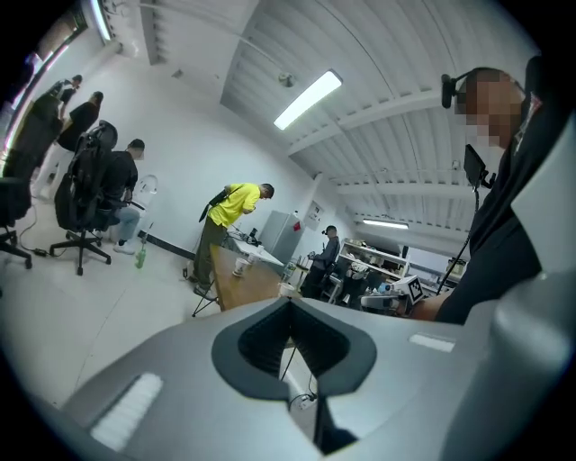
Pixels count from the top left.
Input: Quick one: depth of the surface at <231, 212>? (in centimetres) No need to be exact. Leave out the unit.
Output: 150
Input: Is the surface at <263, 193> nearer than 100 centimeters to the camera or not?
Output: no
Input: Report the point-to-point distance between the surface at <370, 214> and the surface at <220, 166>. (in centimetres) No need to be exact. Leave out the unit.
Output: 411
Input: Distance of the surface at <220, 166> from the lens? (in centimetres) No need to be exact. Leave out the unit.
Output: 205
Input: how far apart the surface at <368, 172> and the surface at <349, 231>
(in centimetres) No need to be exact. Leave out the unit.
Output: 250
